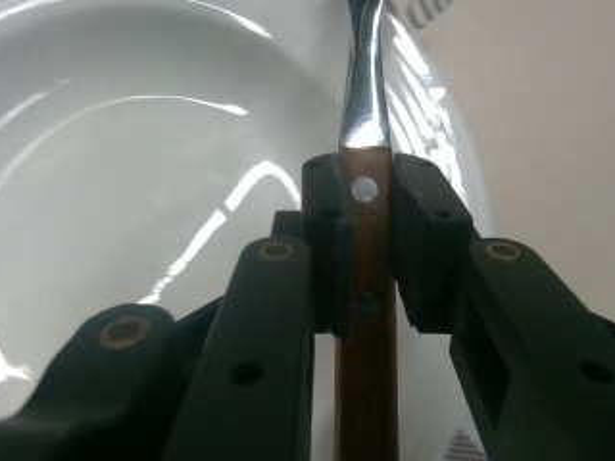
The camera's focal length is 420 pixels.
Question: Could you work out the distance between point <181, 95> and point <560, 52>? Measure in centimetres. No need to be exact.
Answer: 15 centimetres.

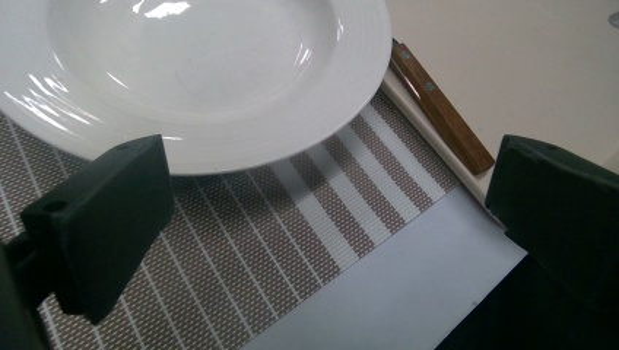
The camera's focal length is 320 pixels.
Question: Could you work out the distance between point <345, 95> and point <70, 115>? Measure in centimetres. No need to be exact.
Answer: 12 centimetres.

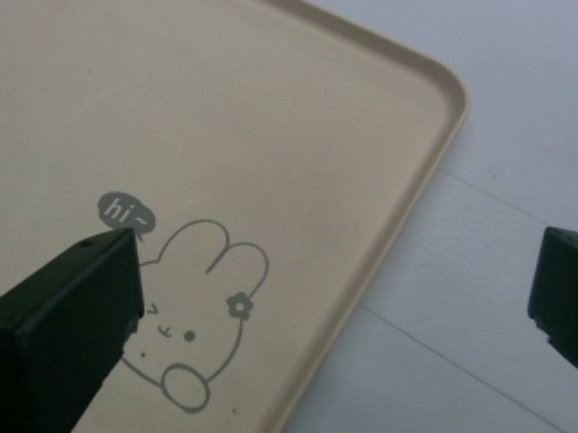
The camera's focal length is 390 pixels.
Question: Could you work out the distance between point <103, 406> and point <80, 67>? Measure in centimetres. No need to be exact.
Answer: 19 centimetres.

